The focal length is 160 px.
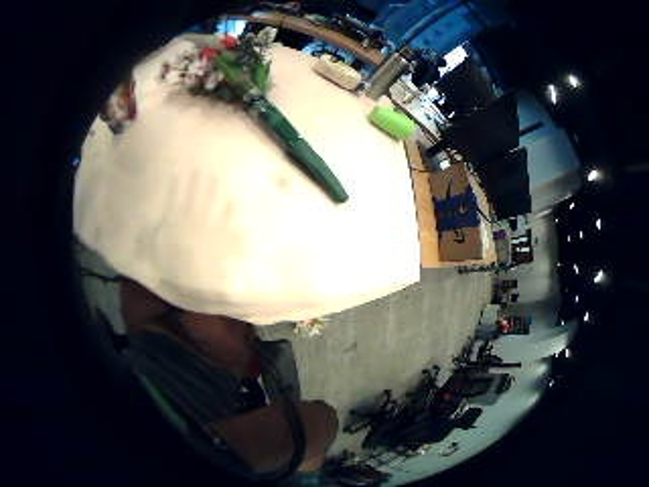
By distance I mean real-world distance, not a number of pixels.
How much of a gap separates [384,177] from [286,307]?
34.7 cm

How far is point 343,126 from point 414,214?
29.6 cm

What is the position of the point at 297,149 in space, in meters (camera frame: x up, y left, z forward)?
(0.119, 0.050, 0.239)

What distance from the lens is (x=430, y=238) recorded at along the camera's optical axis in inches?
18.68

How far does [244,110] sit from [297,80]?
0.19 meters

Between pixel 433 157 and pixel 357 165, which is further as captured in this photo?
pixel 433 157

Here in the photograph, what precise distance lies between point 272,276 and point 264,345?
226mm

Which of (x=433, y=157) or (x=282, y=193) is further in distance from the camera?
(x=433, y=157)

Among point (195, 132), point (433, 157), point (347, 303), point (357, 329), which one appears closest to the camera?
point (195, 132)

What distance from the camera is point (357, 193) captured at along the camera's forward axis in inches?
12.35

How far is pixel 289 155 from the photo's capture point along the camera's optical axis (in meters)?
0.25

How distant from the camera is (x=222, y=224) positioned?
0.625 ft

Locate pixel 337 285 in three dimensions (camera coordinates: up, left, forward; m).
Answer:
(-0.114, -0.018, 0.270)

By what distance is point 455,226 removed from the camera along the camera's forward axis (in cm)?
44.3

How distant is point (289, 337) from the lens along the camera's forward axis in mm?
903

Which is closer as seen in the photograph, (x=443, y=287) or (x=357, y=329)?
(x=357, y=329)

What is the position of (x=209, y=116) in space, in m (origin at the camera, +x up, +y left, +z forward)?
(0.175, 0.195, 0.186)

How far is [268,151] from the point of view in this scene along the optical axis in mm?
236

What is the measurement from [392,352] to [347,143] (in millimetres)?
1970

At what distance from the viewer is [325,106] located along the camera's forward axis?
0.32 metres

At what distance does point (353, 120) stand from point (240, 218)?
349mm

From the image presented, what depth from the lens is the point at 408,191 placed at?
405 mm

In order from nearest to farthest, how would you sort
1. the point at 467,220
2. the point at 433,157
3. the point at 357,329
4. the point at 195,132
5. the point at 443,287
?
the point at 195,132 < the point at 467,220 < the point at 433,157 < the point at 357,329 < the point at 443,287
